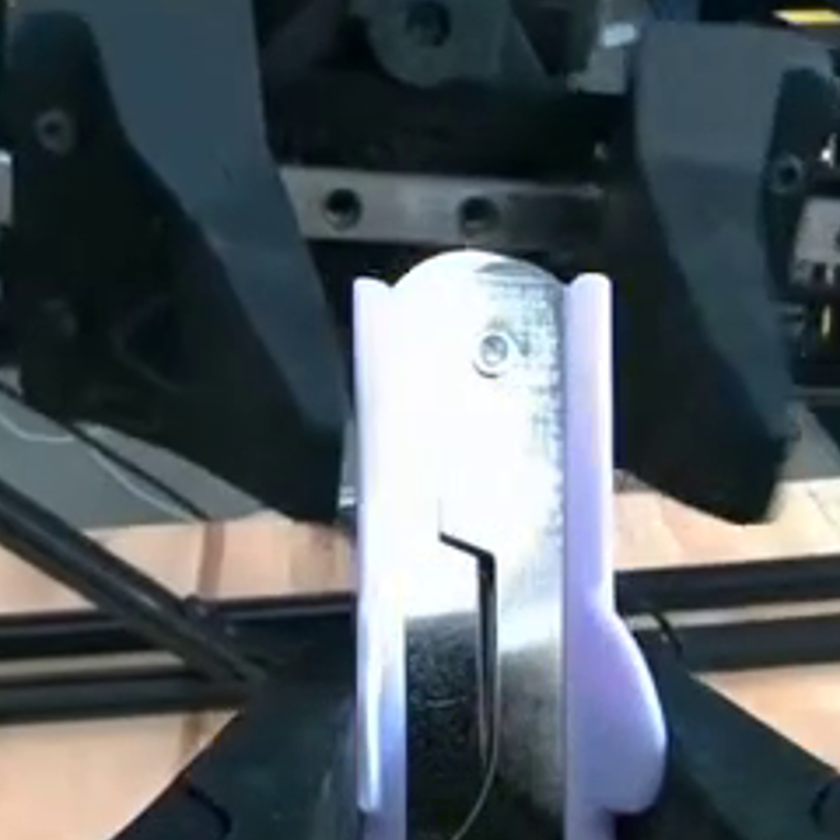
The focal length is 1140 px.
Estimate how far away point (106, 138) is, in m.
0.143
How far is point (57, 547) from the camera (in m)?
0.560
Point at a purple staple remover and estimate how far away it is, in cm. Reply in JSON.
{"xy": [481, 341], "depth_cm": 10.1}
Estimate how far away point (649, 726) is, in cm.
8.5
